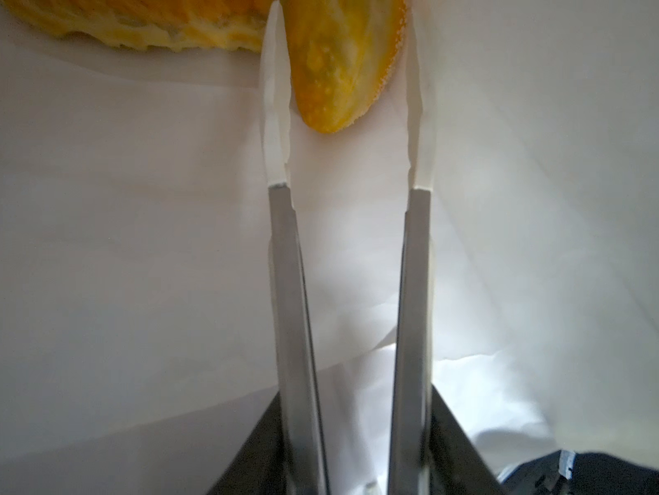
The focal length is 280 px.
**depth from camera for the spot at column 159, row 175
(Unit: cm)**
17.4 centimeters

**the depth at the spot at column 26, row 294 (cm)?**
16.0 centimeters

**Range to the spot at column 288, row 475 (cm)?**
6.8 centimeters

